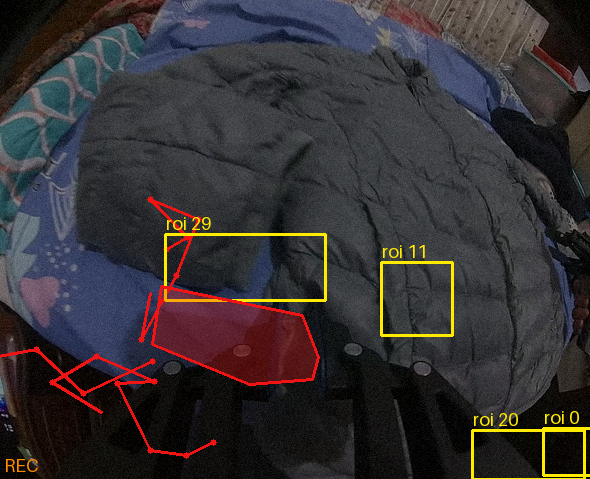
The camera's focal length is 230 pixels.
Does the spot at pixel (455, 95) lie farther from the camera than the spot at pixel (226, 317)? Yep
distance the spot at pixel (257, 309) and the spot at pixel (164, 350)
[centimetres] 7.4
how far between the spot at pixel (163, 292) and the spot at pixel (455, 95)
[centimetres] 73.7
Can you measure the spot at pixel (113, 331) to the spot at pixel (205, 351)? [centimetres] 7.9
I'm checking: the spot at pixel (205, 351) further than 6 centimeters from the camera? Yep
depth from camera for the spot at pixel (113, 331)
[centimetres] 11.9
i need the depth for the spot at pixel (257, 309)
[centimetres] 14.0
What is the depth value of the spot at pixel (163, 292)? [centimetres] 13.0
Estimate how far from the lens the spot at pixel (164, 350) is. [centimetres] 12.4
